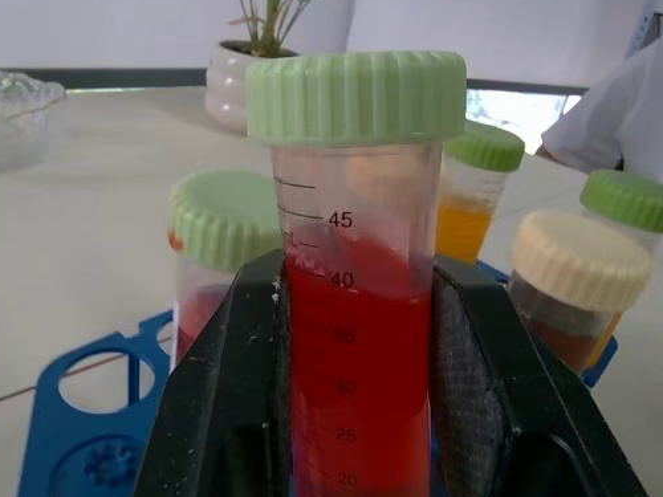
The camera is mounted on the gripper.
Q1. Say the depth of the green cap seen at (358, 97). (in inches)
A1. 2.7 in from the camera.

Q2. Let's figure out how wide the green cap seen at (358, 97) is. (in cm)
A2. I'd put it at 1.2 cm.

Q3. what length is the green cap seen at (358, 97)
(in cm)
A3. It's about 3.2 cm long.

